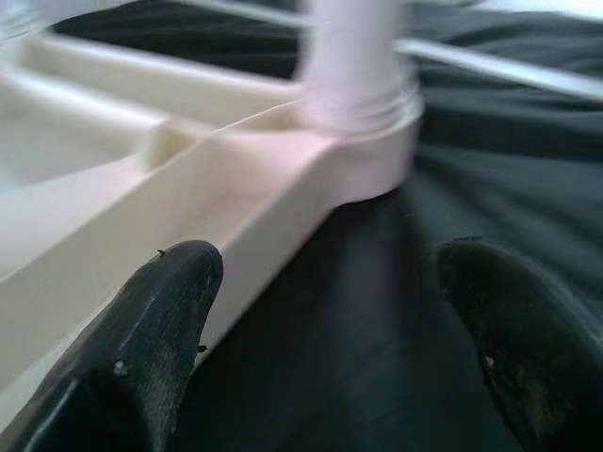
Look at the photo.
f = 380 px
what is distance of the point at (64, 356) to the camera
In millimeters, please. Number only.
61
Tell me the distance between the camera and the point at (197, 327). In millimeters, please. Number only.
80
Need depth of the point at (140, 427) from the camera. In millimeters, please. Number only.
62
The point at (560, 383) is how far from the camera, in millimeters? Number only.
62
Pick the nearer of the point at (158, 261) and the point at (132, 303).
point at (132, 303)
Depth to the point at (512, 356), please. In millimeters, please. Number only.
72
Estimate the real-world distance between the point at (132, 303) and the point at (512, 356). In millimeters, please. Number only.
71
